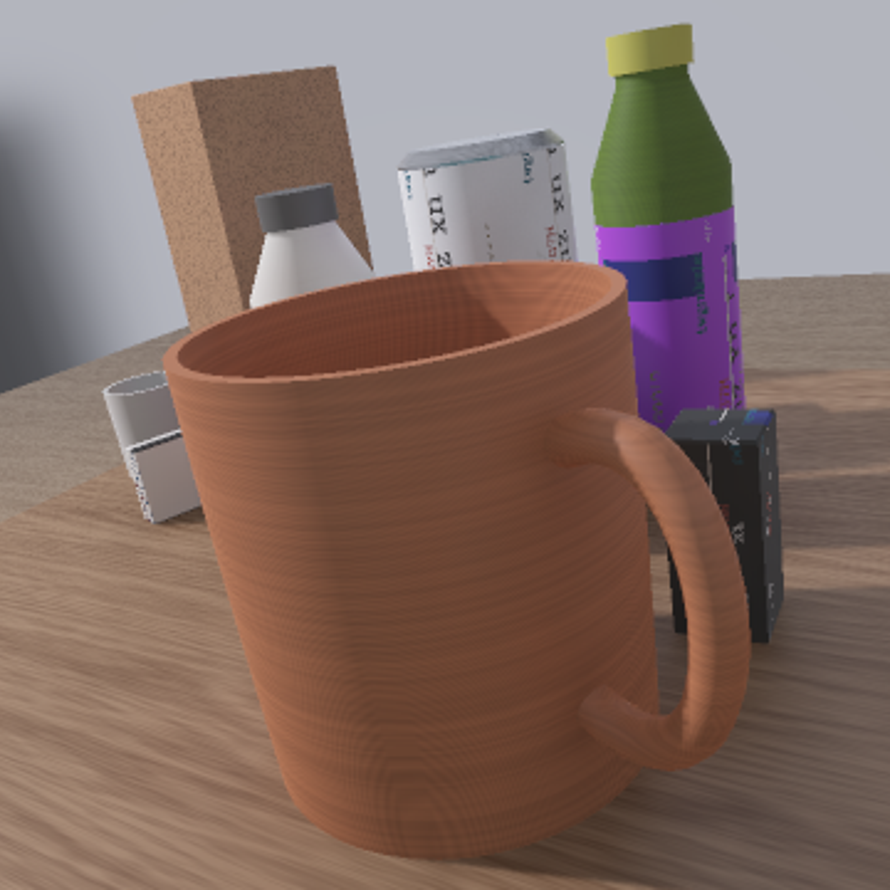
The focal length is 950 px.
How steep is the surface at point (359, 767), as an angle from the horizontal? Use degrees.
88
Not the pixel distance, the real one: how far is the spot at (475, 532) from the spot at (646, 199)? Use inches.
8
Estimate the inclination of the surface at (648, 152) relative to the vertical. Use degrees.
22
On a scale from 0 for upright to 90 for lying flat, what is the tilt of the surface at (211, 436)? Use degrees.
1
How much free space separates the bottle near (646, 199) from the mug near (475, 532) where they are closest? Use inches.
4
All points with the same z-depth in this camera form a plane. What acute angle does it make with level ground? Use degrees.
71
